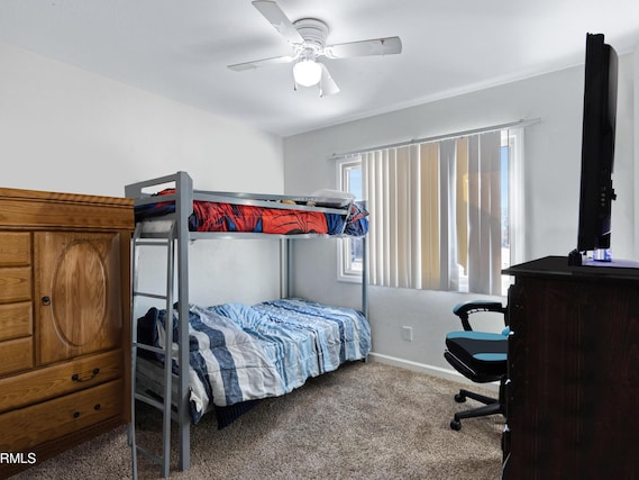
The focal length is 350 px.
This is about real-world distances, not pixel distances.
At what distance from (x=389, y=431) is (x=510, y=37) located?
2.42 m

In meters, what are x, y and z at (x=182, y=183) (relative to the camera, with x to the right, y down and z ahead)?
(-0.69, -0.28, 1.73)

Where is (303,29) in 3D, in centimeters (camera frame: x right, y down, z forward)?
(-8, -109, 180)

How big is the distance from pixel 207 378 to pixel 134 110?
6.57ft

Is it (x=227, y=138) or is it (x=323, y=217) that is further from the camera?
(x=227, y=138)

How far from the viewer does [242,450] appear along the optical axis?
193cm

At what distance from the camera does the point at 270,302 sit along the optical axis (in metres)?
3.55

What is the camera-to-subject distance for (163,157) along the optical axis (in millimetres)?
2759

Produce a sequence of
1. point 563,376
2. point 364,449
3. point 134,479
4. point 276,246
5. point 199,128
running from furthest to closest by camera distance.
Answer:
point 276,246 > point 199,128 > point 364,449 > point 134,479 > point 563,376

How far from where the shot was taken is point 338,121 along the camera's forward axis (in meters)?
3.41

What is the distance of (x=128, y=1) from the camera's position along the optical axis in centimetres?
164

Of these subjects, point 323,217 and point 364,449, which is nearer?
point 364,449

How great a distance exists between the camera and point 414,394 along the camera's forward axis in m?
2.61

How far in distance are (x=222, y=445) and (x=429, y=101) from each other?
2916 millimetres

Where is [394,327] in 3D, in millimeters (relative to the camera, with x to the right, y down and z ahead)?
(684, 799, 3173)

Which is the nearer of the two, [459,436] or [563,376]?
[563,376]

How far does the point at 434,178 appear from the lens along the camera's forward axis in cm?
286

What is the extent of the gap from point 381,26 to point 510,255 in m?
1.81

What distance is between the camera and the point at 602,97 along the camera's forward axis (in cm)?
100

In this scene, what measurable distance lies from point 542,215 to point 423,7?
1.62 metres

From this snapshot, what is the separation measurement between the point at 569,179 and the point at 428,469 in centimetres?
204

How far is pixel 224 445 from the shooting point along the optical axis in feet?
6.49

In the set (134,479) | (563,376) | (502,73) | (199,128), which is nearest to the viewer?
(563,376)
